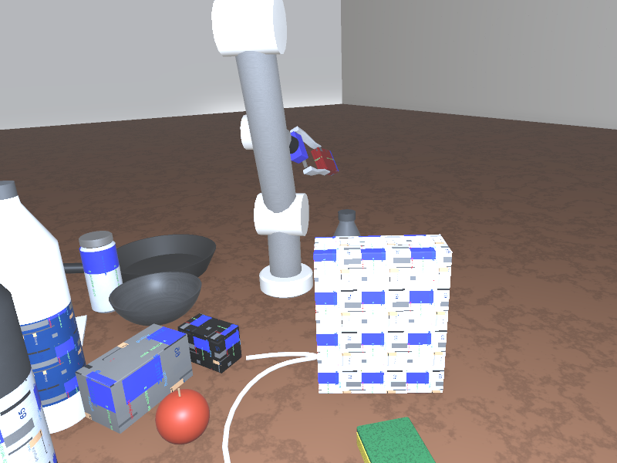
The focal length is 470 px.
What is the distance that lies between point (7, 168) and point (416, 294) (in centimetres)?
248.1

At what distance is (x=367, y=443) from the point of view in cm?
51.5

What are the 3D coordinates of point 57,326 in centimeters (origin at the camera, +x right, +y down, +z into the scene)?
(-30.1, 11.4, 55.9)

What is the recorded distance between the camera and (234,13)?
650mm

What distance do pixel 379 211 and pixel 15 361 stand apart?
112.3 centimetres

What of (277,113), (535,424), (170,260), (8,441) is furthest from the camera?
(170,260)

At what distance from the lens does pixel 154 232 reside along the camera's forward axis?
131.6 cm

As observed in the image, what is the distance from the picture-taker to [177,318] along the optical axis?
816 millimetres

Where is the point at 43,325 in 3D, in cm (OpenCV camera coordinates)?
(-31.0, 11.0, 54.6)

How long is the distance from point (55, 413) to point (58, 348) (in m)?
0.086

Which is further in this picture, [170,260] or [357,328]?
[170,260]

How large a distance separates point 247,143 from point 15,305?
2.164ft

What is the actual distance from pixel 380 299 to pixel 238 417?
0.777 ft

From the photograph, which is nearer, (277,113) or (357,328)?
(357,328)

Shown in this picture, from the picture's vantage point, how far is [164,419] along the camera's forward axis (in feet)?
1.754

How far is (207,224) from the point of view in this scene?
136.4cm

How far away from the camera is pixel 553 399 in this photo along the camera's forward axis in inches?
23.93

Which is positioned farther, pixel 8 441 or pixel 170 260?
pixel 170 260

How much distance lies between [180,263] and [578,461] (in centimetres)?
84.4

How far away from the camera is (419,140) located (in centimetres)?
274.1

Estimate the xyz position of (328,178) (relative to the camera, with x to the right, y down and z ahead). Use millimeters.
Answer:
(79, -213, 1875)

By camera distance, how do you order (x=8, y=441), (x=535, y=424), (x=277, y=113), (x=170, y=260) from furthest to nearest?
(x=170, y=260)
(x=277, y=113)
(x=535, y=424)
(x=8, y=441)

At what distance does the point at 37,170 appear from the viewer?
230.1 centimetres
